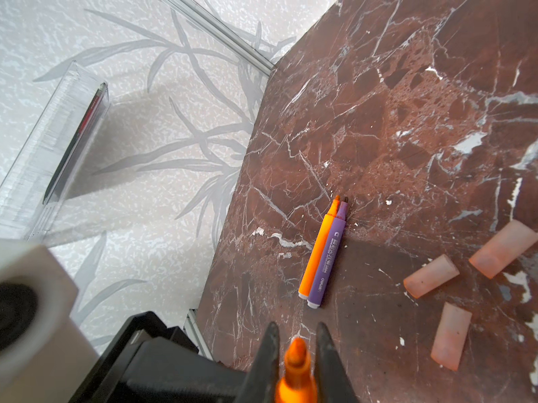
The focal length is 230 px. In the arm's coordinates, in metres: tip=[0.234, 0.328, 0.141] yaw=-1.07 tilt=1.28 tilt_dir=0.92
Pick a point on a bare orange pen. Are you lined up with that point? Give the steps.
Bare orange pen: at (323, 234)
Spot straight below the gripper: (431, 345)
Gap right in the image ≈ -0.087 m
Gap up in the image ≈ 0.112 m
Image right, in the arm's axes = (cos(yaw), sin(yaw)) = (cos(-1.07), sin(-1.07)) = (0.480, -0.877)
Image up, in the arm's axes = (-sin(yaw), cos(yaw)) = (0.877, 0.480)
Move = gap right × image right + gap up × image up = -0.087 × (0.480, -0.877) + 0.112 × (0.877, 0.480) = (0.056, 0.130) m
Goal = tip + move = (0.234, 0.328) + (0.056, 0.130) = (0.290, 0.458) m
Distance to move = √(0.056² + 0.130²) = 0.142 m
Lined up (within 0.02 m)? 0.142 ≥ 0.02, so no
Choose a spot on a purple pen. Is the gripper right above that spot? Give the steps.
Purple pen: at (316, 294)
Spot straight below the gripper: (431, 345)
Gap right in the image ≈ -0.109 m
Gap up in the image ≈ 0.051 m
Image right, in the arm's axes = (cos(yaw), sin(yaw)) = (cos(-1.07), sin(-1.07)) = (0.480, -0.877)
Image up, in the arm's axes = (-sin(yaw), cos(yaw)) = (0.877, 0.480)
Move = gap right × image right + gap up × image up = -0.109 × (0.480, -0.877) + 0.051 × (0.877, 0.480) = (-0.008, 0.120) m
Goal = tip + move = (0.234, 0.328) + (-0.008, 0.120) = (0.226, 0.448) m
Distance to move = √((-0.008)² + 0.120²) = 0.120 m
Lined up (within 0.02 m)? 0.120 ≥ 0.02, so no
